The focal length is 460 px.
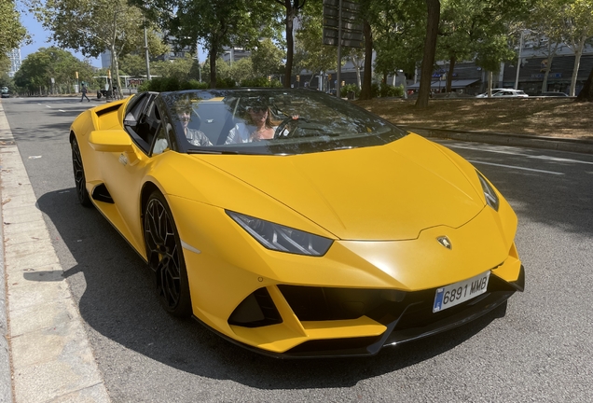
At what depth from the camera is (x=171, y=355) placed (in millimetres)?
2195

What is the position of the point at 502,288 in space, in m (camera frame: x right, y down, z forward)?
(0.96, 0.41, 2.16)

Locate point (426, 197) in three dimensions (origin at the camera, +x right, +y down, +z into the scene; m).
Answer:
(0.64, -0.02, 2.27)

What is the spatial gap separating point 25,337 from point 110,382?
690 mm

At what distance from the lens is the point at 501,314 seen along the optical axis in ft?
8.02

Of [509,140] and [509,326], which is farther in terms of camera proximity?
[509,140]

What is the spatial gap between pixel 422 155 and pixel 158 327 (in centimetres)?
182

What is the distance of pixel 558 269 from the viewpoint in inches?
121

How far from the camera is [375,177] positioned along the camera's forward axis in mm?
2383

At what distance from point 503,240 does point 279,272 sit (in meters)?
1.13

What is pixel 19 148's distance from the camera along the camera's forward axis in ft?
29.3

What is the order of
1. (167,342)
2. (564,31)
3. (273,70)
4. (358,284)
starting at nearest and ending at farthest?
(358,284)
(167,342)
(564,31)
(273,70)

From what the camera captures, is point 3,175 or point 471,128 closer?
point 3,175

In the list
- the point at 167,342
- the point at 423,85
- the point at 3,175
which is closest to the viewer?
the point at 167,342

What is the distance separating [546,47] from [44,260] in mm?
52193

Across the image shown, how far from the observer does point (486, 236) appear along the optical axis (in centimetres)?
216

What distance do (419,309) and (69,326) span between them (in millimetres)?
1824

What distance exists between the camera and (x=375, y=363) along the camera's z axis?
81.7 inches

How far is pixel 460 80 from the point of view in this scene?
2480 inches

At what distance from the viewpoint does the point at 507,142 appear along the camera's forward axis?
32.5 feet

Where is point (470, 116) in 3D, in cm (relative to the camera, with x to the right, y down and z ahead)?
(515, -253, 1377)

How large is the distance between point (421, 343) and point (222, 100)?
203 centimetres

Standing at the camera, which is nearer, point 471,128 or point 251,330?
point 251,330
